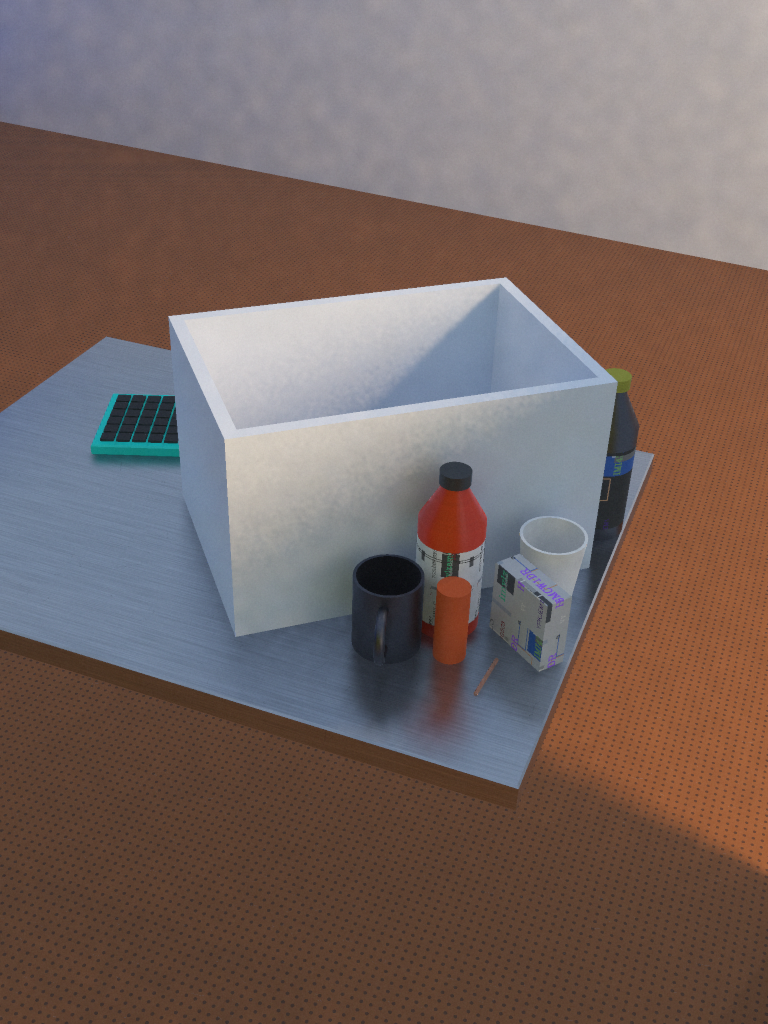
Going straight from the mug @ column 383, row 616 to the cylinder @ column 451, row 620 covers 67 mm.
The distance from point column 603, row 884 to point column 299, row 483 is 981 mm.
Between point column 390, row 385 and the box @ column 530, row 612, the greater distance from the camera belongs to point column 390, row 385.
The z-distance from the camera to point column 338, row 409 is 1332 mm.
